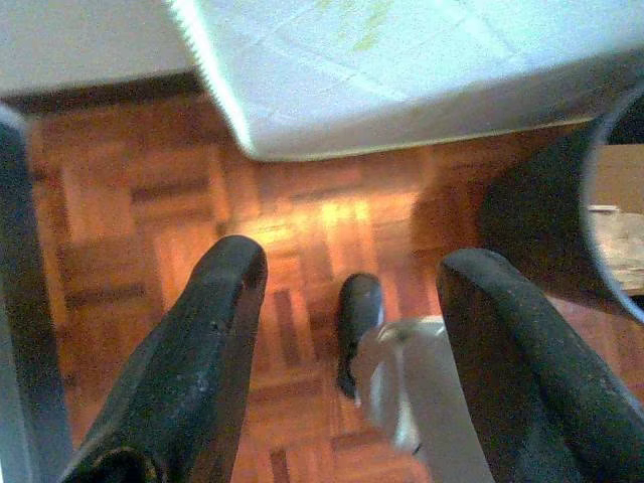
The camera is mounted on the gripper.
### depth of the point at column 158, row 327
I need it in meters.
Around 0.067 meters.

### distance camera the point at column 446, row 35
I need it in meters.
Maybe 0.273 meters.

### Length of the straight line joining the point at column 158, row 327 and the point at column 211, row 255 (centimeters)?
Just about 2.7 centimeters.

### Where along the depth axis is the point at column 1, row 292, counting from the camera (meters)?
Close to 0.554 meters.

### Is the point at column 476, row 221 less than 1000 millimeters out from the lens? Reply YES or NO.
YES

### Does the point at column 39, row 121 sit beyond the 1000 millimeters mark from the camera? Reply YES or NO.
NO

